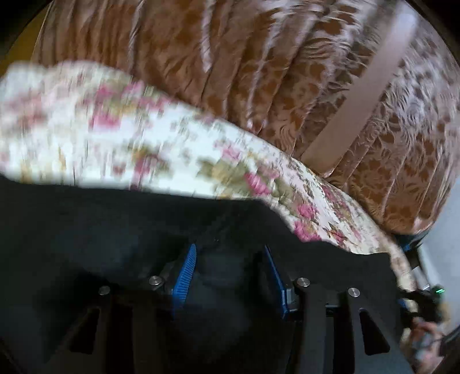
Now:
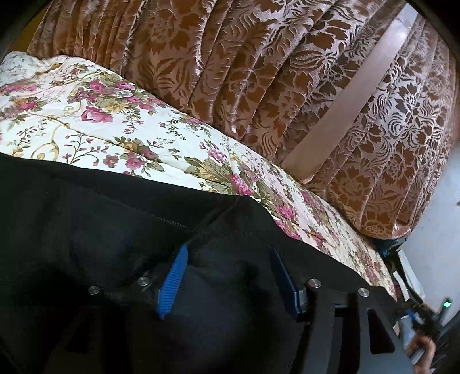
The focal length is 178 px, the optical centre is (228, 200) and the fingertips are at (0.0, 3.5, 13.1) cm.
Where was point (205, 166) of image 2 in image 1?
[219, 167]
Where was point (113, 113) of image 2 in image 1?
[121, 117]
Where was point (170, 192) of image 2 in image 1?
[176, 203]
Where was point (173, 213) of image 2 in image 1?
[181, 222]
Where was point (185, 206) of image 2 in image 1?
[191, 214]
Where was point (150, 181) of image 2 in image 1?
[154, 194]
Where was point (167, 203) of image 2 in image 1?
[175, 212]
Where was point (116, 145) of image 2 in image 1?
[124, 151]
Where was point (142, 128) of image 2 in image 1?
[151, 131]
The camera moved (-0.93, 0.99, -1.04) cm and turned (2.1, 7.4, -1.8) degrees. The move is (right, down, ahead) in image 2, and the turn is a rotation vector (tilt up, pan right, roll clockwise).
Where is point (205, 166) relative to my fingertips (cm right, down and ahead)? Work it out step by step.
In image 1: (219, 167)
Lens distortion: small
With the camera's turn undone = (219, 167) rotated by (-2.1, -7.4, 1.8) degrees = (197, 173)
Parallax in x = 197 - 205 = -8 px, too small to triangulate
Depth by eye ≈ 24.2 cm
Right of the camera = (x - centre x) · depth / focal length = (205 - 228) · 24.2 / 178 = -3.1 cm
Down from the camera = (y - centre y) · depth / focal length = (166 - 200) · 24.2 / 178 = -4.6 cm
From the fingertips = (right, down, depth) - fingertips = (-3.1, -4.6, 24.2) - (0.0, 3.5, 13.1) = (-3.1, -8.1, 11.1) cm
Would the fingertips close on that exact spot? no
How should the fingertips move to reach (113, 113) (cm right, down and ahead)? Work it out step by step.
In image 1: (121, 117)
Lens distortion: too large to triangulate
Depth by eye ≈ 21.5 cm
Right of the camera ≈ -18.5 cm
Down from the camera ≈ -14.0 cm
From the fingertips = (right, down, depth) - fingertips = (-18.5, -14.0, 21.5) - (0.0, 3.5, 13.1) = (-18.5, -17.5, 8.4) cm
Would the fingertips close on that exact spot? no
